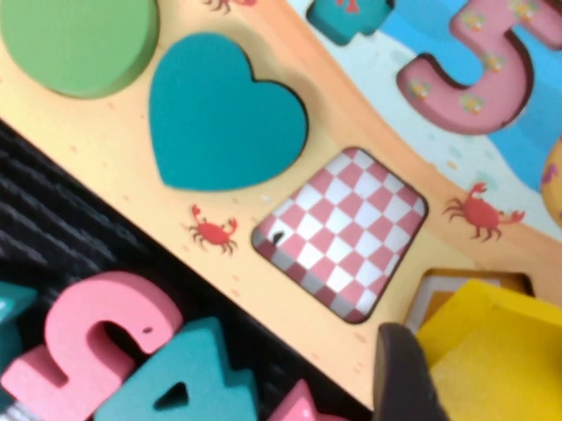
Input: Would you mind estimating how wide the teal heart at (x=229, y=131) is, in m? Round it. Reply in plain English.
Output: To fit around the teal heart at (x=229, y=131), the fingers should spread 0.04 m.
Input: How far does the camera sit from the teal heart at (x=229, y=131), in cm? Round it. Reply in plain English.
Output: The teal heart at (x=229, y=131) is at a depth of 12 cm.
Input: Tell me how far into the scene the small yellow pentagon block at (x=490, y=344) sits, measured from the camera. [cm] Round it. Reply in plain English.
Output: From where the picture was taken, the small yellow pentagon block at (x=490, y=344) is about 11 cm away.
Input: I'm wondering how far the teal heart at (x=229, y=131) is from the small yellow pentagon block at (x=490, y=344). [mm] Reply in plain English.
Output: The vector from the small yellow pentagon block at (x=490, y=344) to the teal heart at (x=229, y=131) has a length of 72 mm.
